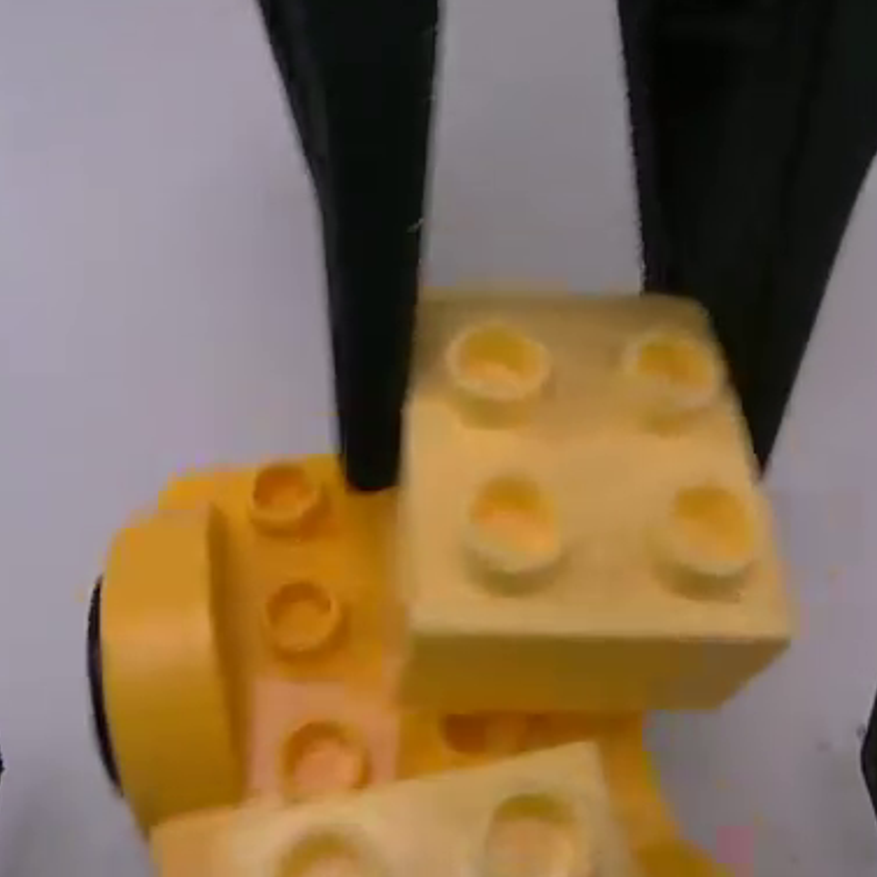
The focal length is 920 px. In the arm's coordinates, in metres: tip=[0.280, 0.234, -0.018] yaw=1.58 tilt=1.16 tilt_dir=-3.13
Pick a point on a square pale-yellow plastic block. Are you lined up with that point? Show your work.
Square pale-yellow plastic block: at (592, 564)
Spot straight below the gripper: (428, 724)
Offset right in the image: about 0.013 m
Offset up in the image: about 0.002 m
Image right, in the arm's axes = (cos(yaw), sin(yaw)) = (cos(1.58), sin(1.58)) = (-0.009, 1.000)
Image up, in the arm's axes = (-sin(yaw), cos(yaw)) = (-1.000, -0.009)
Move = offset right * image right + offset up * image up = 0.013 * (-0.009, 1.000) + 0.002 * (-1.000, -0.009) = (-0.002, 0.013) m
Goal = tip + move = (0.280, 0.234) + (-0.002, 0.013) = (0.278, 0.247) m
Length of the move = sqrt((-0.002)^2 + 0.013^2) = 0.013 m
Lined up (within 0.02 m)? 0.013 < 0.02, so yes
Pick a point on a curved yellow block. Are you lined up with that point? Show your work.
Curved yellow block: at (168, 703)
Spot straight below the gripper: (428, 724)
Offset right in the image: about -0.024 m
Offset up in the image: about -0.004 m
Image right, in the arm's axes = (cos(yaw), sin(yaw)) = (cos(1.58), sin(1.58)) = (-0.009, 1.000)
Image up, in the arm's axes = (-sin(yaw), cos(yaw)) = (-1.000, -0.009)
Move = offset right * image right + offset up * image up = -0.024 * (-0.009, 1.000) + (-0.004) * (-1.000, -0.009) = (0.004, -0.024) m
Goal = tip + move = (0.280, 0.234) + (0.004, -0.024) = (0.284, 0.210) m
Length of the move = sqrt(0.004^2 + (-0.024)^2) = 0.024 m
Lined up (within 0.02 m)? 0.024 >= 0.02, so no
